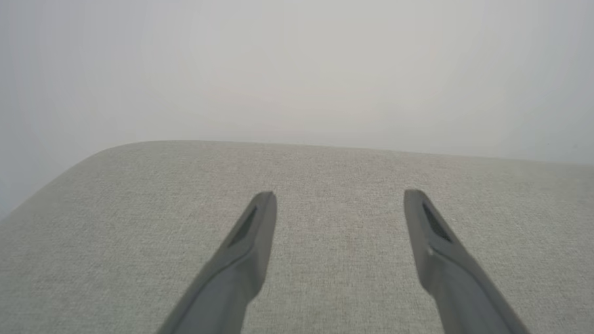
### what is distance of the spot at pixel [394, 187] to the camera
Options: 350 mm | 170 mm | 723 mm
350 mm

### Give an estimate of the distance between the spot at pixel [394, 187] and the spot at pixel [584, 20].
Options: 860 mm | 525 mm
525 mm

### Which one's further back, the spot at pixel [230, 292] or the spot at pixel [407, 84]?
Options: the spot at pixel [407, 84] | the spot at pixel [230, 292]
the spot at pixel [407, 84]

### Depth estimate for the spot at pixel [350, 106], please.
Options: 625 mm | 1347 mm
625 mm

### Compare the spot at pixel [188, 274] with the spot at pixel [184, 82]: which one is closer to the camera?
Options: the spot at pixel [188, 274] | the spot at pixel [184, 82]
the spot at pixel [188, 274]

